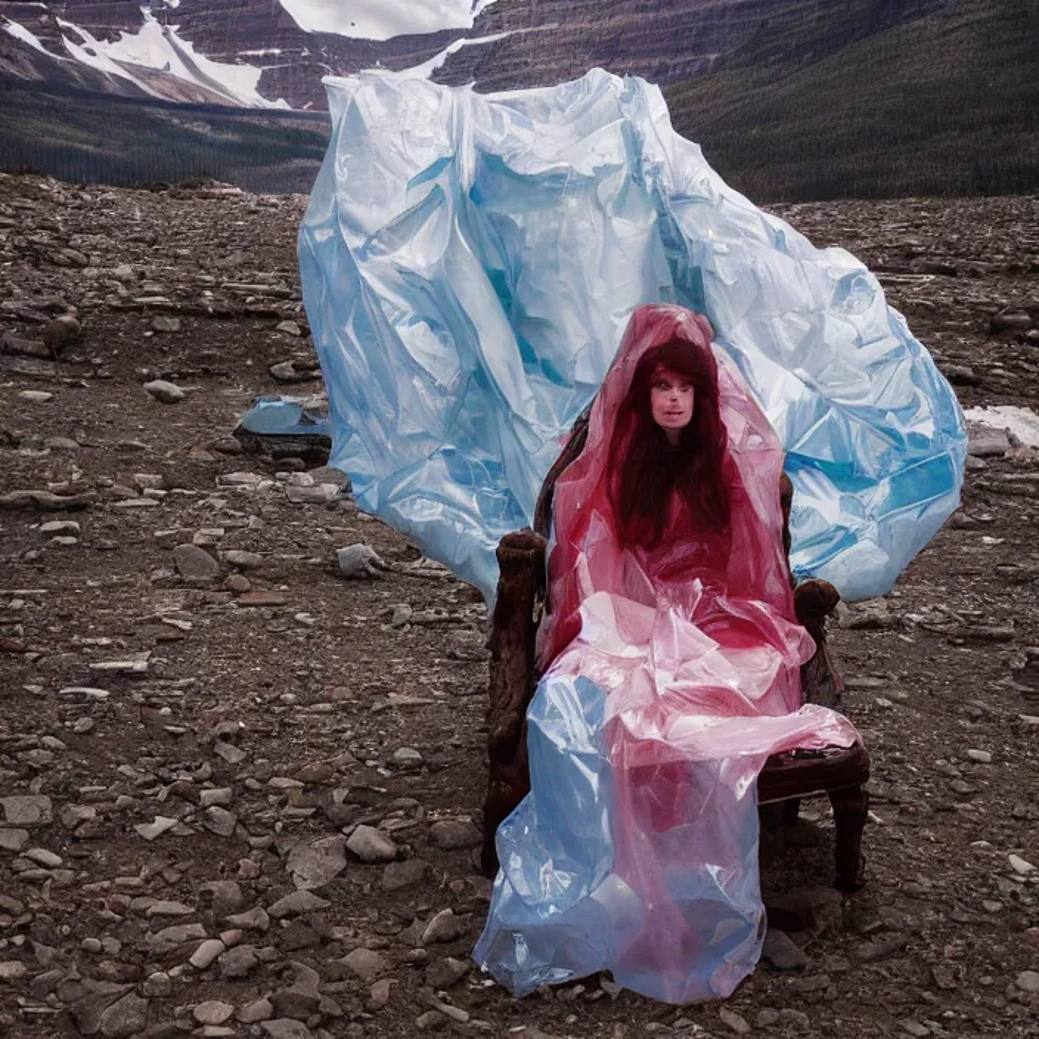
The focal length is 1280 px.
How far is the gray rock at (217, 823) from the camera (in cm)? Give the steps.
Edge pixels: (203, 821), (236, 821)
Actual size ≈ 7.6 cm
Size in pixels = 236 − 203 = 33 px
Depth = focal length × actual size / size in pixels = 1280 × 7.6 / 33 = 294.8 cm
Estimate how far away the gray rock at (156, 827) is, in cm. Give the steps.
Edge pixels: (140, 837), (176, 818)
Actual size ≈ 9.1 cm
Size in pixels = √((176 − 140)² + (837 − 818)²) = 41 px
Depth = focal length × actual size / size in pixels = 1280 × 9.1 / 41 = 284.1 cm
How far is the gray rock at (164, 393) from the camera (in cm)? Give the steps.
Edge pixels: (144, 383), (184, 399)
Actual size ≈ 20.3 cm
Size in pixels = √((184 − 144)² + (399 − 383)²) = 43 px
Depth = focal length × actual size / size in pixels = 1280 × 20.3 / 43 = 604.3 cm
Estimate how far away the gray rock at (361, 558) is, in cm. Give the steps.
Edge pixels: (336, 562), (385, 562)
Actual size ≈ 16.7 cm
Size in pixels = 385 − 336 = 49 px
Depth = focal length × actual size / size in pixels = 1280 × 16.7 / 49 = 436.2 cm
